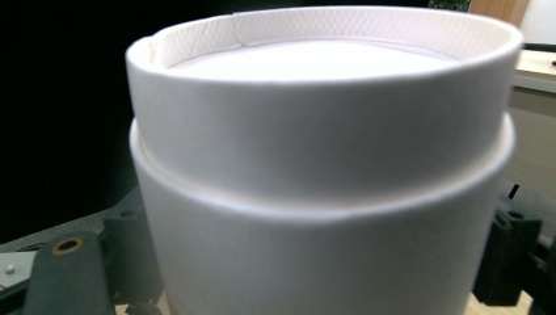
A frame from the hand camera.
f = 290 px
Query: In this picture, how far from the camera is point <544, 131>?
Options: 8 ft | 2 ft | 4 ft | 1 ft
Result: 4 ft
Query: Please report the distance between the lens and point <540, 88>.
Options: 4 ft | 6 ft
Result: 4 ft
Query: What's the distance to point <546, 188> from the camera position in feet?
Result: 4 ft
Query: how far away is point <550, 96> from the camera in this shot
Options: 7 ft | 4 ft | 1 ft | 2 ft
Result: 4 ft
